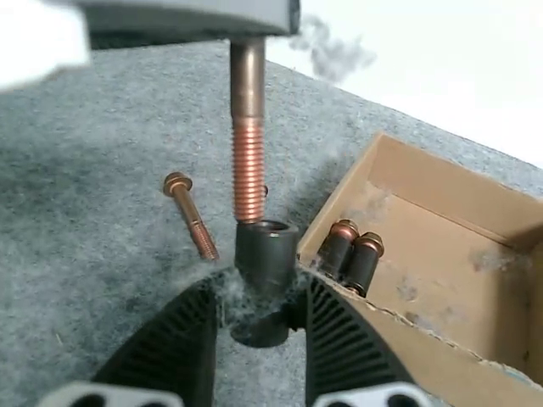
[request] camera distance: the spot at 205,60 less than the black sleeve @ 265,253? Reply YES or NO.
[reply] NO.
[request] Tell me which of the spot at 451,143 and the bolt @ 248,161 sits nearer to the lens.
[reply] The bolt @ 248,161.
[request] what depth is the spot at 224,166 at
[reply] 32.2 centimeters.
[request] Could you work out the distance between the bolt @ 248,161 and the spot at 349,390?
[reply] 6.5 centimeters.
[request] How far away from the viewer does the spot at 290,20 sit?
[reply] 11.5 centimeters.
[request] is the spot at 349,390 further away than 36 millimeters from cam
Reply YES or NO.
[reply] YES.
